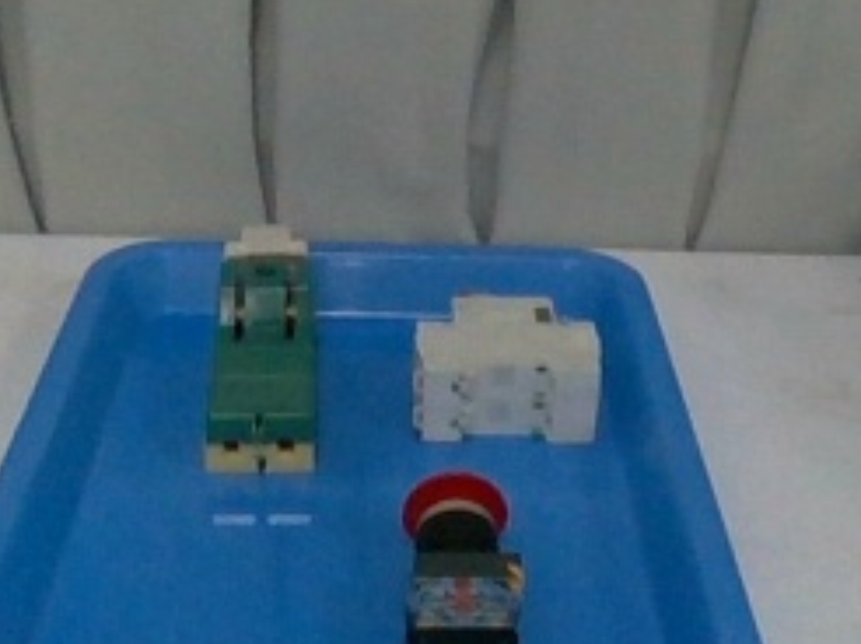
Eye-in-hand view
Can I get the width of the white terminal block at pixel x=509, y=369?
around 7.5 centimetres
From where this photo was taken, how far away is the white terminal block at pixel x=509, y=369?
around 57.4 centimetres
